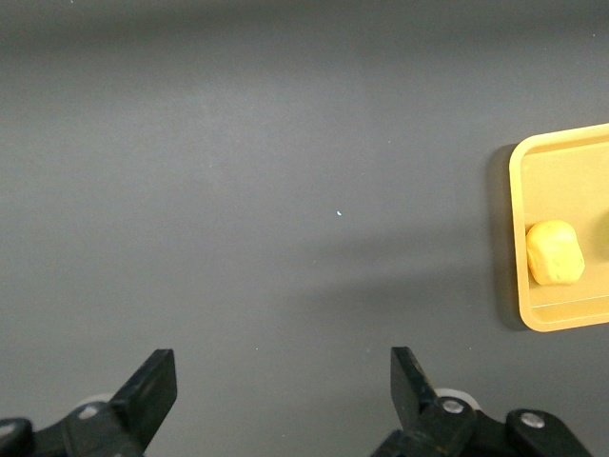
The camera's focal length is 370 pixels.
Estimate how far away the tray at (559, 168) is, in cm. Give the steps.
Physical size ≈ 26.4 cm
Edges: (559, 131), (559, 328)
Size in the image = 328 - 131 = 197 px
Distance = focal length * physical size / size in the image = 370 * 26.4 / 197 = 49.6 cm
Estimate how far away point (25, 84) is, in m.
0.47
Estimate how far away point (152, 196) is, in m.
0.49
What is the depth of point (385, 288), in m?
0.52
